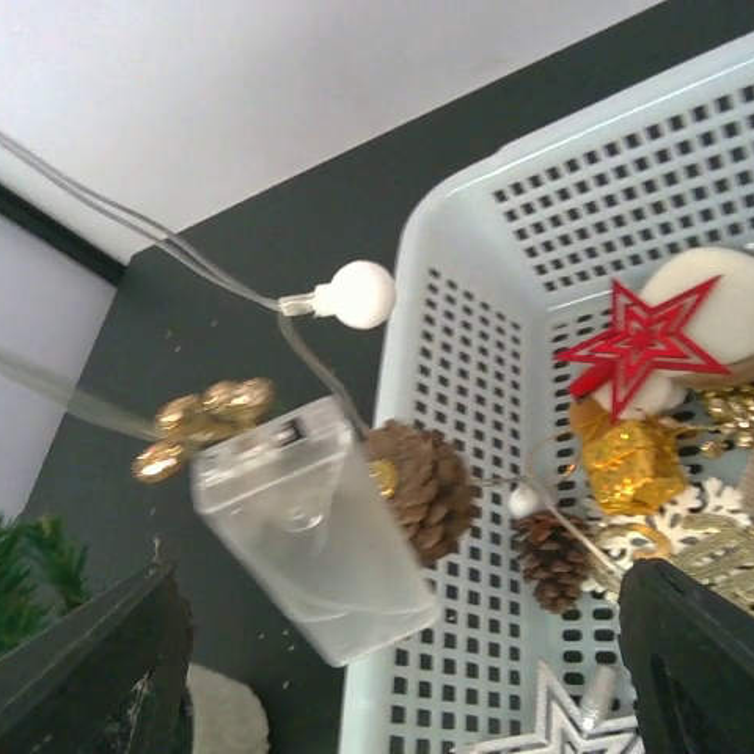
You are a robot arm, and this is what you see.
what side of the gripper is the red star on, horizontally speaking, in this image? right
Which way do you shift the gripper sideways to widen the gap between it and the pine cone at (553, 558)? left
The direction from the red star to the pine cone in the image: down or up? down
